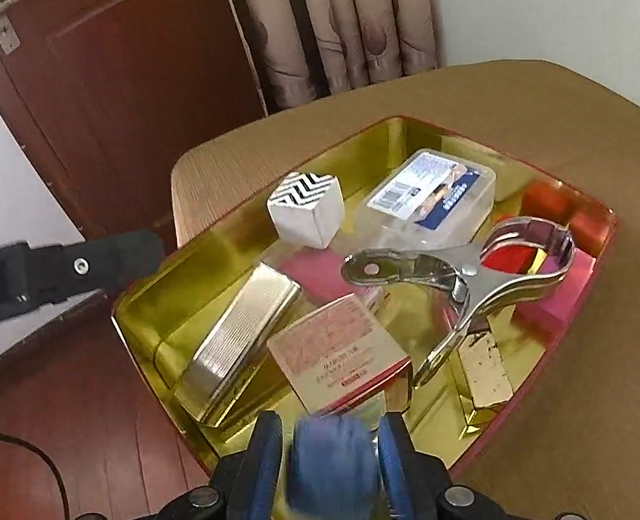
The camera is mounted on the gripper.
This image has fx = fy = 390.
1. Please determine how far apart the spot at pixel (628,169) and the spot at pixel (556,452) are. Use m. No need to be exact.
0.29 metres
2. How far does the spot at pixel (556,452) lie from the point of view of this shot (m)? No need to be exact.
Around 0.14 metres.
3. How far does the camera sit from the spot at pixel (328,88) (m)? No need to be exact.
Roughly 0.82 metres.
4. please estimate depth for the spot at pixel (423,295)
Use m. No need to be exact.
Roughly 0.22 metres.
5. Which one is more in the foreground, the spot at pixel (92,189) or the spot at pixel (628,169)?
The spot at pixel (628,169) is closer.
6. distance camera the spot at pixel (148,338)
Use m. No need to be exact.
Close to 0.20 metres.
